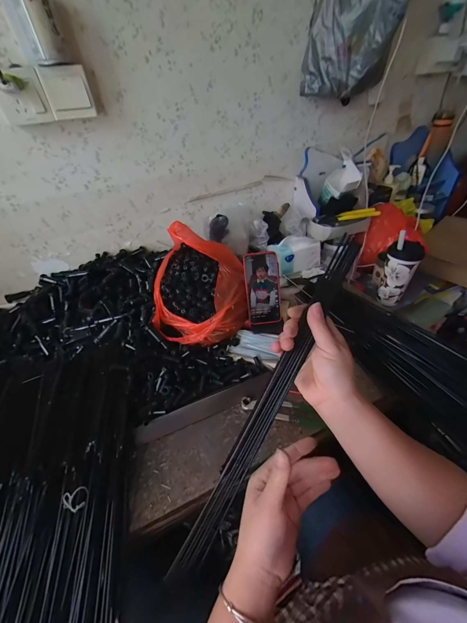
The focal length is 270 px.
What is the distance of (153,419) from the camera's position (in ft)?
1.64

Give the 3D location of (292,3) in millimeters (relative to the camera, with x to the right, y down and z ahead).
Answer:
(140, -733, 633)

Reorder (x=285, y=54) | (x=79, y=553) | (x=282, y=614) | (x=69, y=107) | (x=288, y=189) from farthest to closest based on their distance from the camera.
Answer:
(x=288, y=189) > (x=285, y=54) > (x=69, y=107) > (x=282, y=614) > (x=79, y=553)

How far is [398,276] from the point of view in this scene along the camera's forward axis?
73.7 cm

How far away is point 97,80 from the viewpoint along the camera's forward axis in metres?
0.58

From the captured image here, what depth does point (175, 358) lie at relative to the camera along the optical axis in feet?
1.90

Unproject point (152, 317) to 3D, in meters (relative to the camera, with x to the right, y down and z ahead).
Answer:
(-0.183, 0.014, 0.599)

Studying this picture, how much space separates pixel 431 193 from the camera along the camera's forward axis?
42.61 inches

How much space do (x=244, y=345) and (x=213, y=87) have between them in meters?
0.65

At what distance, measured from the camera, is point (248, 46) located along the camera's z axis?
2.163 ft

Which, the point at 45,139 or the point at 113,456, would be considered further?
the point at 45,139

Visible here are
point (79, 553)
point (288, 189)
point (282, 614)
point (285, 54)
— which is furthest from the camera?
point (288, 189)

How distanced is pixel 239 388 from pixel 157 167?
2.044 ft

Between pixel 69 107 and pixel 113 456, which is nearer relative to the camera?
pixel 113 456

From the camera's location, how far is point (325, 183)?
35.81 inches

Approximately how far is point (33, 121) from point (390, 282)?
3.104ft

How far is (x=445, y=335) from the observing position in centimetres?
115.7

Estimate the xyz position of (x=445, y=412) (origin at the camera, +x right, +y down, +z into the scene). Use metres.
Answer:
(0.367, 0.176, 0.461)

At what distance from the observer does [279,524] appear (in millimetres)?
250

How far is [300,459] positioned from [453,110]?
4.296 ft

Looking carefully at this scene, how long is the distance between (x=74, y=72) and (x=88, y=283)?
0.45m

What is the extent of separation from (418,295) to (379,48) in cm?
78.5

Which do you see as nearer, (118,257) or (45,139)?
(45,139)
